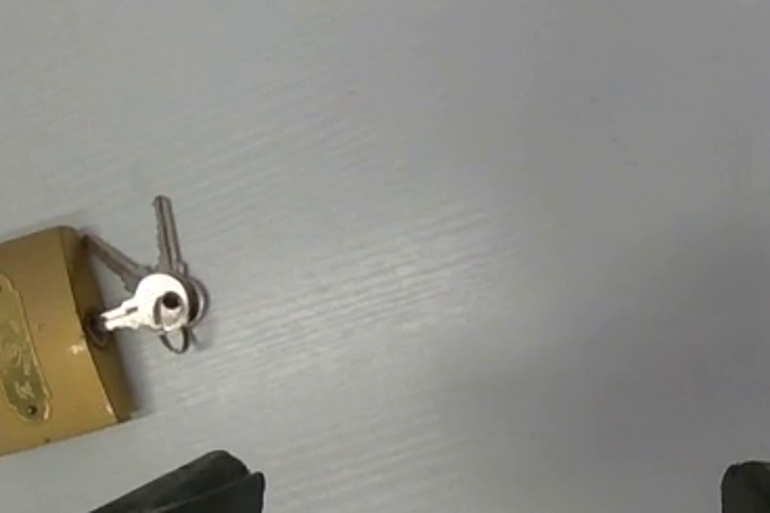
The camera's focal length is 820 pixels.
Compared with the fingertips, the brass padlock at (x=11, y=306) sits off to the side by 15.5 cm left.
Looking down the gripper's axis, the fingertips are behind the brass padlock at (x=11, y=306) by 10.3 cm.
